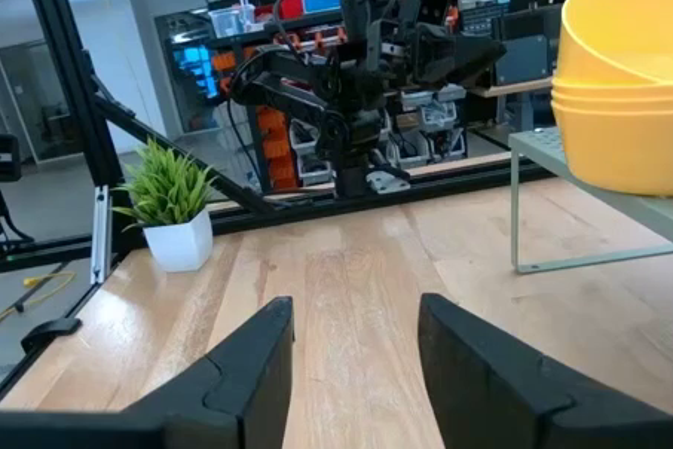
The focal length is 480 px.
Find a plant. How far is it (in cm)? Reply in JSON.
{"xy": [165, 185], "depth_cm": 58.0}
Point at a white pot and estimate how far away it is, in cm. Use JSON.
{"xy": [179, 243], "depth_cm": 60.6}
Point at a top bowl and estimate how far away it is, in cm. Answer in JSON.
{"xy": [654, 28], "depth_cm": 27.8}
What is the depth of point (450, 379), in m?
0.087
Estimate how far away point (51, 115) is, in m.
4.326
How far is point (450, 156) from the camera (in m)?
2.209
